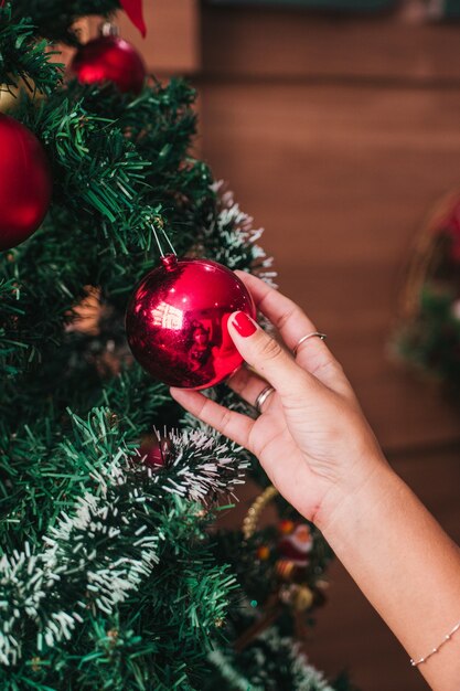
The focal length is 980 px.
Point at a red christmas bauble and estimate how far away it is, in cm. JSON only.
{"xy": [186, 321], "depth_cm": 58.5}
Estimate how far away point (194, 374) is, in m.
0.602
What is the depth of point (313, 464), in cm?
67.3
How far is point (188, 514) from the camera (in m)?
0.582
